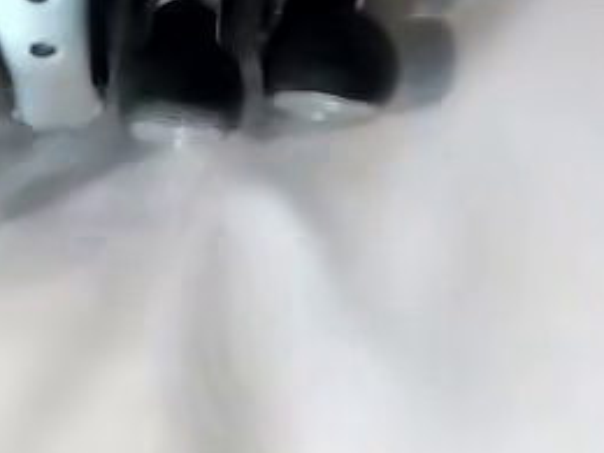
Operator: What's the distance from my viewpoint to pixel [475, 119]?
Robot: Maybe 14.9 centimeters.
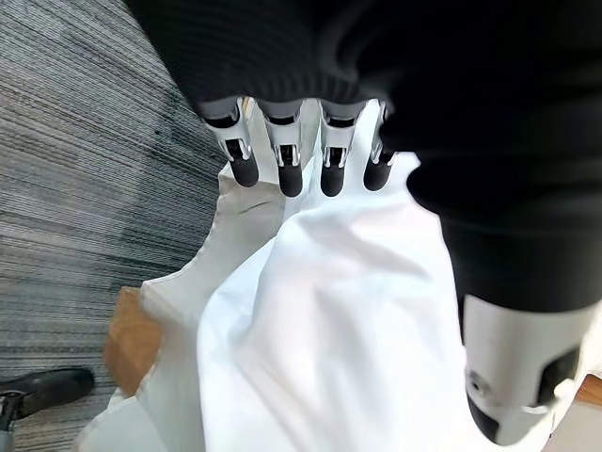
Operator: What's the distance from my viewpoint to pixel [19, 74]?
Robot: Maybe 43.8 centimeters.
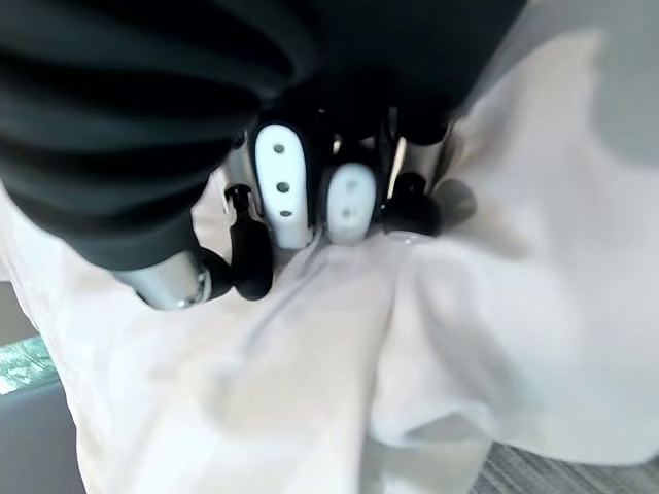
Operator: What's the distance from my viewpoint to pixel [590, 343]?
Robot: Maybe 11.6 centimeters.
